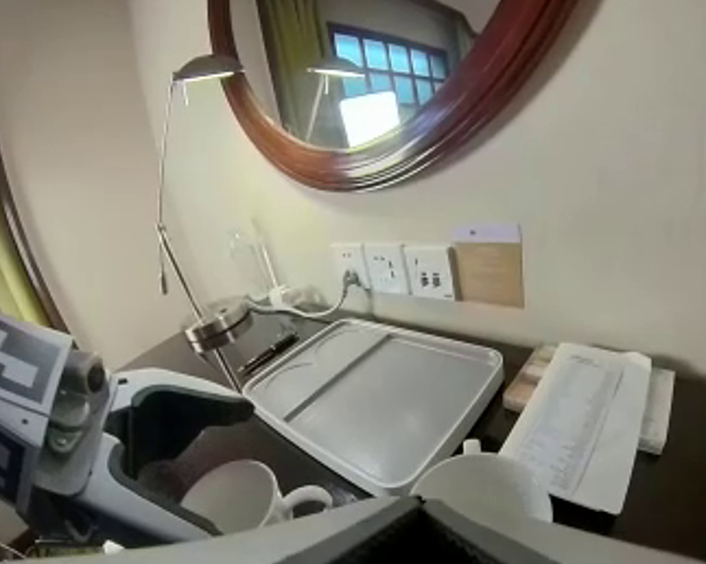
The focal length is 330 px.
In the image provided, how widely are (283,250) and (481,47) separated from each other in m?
0.633

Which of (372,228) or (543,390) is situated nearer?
(543,390)

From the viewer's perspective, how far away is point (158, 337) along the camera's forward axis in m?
1.343

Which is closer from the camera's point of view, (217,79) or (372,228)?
(372,228)

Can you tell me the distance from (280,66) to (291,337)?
20.22 inches

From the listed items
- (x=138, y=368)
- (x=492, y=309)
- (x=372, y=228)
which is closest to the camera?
(x=492, y=309)

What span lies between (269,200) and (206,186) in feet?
1.292

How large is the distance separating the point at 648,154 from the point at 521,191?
0.149 metres

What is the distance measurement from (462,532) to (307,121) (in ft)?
2.084

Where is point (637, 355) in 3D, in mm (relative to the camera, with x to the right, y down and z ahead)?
(324, 77, 282)

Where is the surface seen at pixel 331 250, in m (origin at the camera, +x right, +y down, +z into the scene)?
(-0.045, -0.065, 0.686)

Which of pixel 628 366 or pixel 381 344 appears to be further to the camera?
pixel 381 344

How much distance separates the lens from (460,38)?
333 millimetres

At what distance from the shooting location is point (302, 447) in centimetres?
35.3

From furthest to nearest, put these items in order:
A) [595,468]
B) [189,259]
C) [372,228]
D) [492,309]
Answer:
[189,259], [372,228], [492,309], [595,468]

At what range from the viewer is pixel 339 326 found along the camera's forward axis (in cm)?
58.5

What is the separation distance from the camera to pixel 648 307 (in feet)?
0.915

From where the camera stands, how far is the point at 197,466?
0.376 m

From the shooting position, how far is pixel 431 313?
0.542 m

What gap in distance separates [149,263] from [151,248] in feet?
0.204

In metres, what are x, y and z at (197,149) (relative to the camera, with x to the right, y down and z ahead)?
(-0.494, -0.418, 1.011)

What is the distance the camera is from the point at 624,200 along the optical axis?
10.68 inches

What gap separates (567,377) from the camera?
30.3cm
